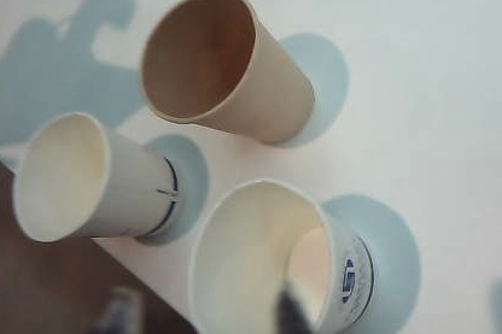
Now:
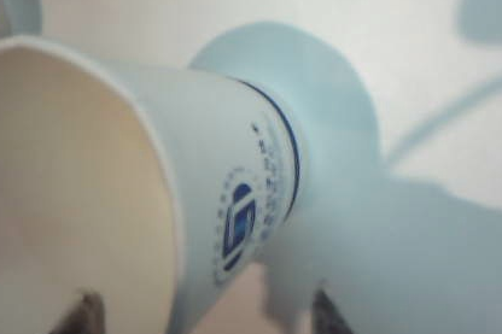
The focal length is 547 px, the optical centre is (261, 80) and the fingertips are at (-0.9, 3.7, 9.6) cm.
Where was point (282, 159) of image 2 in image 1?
[365, 263]
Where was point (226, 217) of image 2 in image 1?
[344, 271]
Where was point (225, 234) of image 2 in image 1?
[343, 279]
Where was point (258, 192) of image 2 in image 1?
[356, 271]
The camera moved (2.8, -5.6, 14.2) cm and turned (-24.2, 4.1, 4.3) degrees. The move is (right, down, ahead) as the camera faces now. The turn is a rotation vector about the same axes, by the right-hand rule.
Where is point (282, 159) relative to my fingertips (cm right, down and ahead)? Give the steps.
Same point in image 1: (365, 263)
Lens distortion: small
With the camera's turn undone = (365, 263) rotated by (24.2, -4.1, -4.3) degrees = (325, 18)
Disparity in y = 18 − 159 = -141 px
Pixels from centre = 18 − 80 = -62 px
Depth = (focal length × move down − pixels from centre × move ahead) / disparity = (547 × (-5.6) − (-62) × 14.2) / (-141) = (-3063.2 − (-880.4)) / (-141) = -2182.8 / (-141) = 15.5 cm
Right of the camera = (x − centre x) × depth / focal length = (282 − 261) × 15.5 / 547 = 0.6 cm
Down from the camera = (y − centre y) × depth / focal length = (159 − 80) × 15.5 / 547 = 2.2 cm
From the fingertips = (right, down, depth) − fingertips = (0.6, 2.2, 15.5) − (-0.9, 3.7, 9.6) = (1.5, -1.5, 5.9) cm
Between the fingers? no
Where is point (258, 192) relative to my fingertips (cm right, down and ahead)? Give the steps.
Same point in image 1: (356, 271)
Lens distortion: small
With the camera's turn undone = (356, 271) rotated by (24.2, -4.1, -4.3) degrees = (317, 26)
Disparity in y = 26 − 192 = -166 px
Pixels from centre = 26 − 80 = -54 px
Depth = (focal length × move down − pixels from centre × move ahead) / disparity = (547 × (-5.6) − (-54) × 14.2) / (-166) = (-3063.2 − (-766.8)) / (-166) = -2296.4 / (-166) = 13.8 cm
Right of the camera = (x − centre x) × depth / focal length = (258 − 261) × 13.8 / 547 = -0.1 cm
Down from the camera = (y − centre y) × depth / focal length = (192 − 80) × 13.8 / 547 = 2.8 cm
From the fingertips = (right, down, depth) − fingertips = (-0.1, 2.8, 13.8) − (-0.9, 3.7, 9.6) = (0.8, -0.9, 4.2) cm
Between the fingers? no
